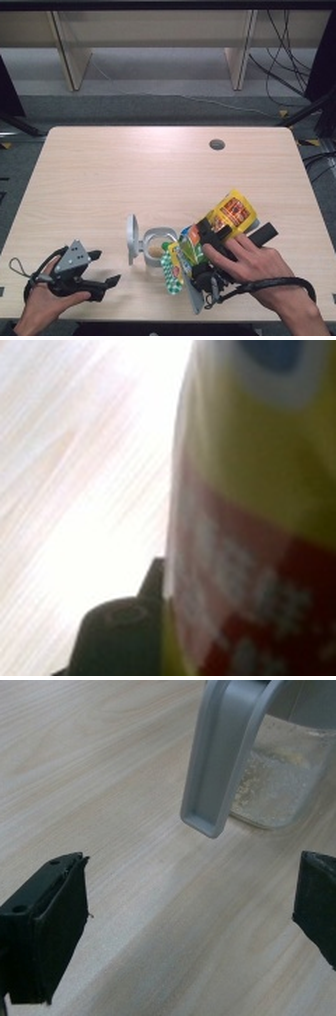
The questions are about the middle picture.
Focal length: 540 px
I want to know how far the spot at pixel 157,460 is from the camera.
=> ~370 mm
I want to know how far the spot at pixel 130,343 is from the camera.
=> ~277 mm
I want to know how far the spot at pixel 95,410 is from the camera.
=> ~293 mm
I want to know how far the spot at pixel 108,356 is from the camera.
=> ~273 mm
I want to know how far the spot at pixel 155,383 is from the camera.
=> ~313 mm
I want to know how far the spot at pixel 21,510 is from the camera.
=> ~304 mm
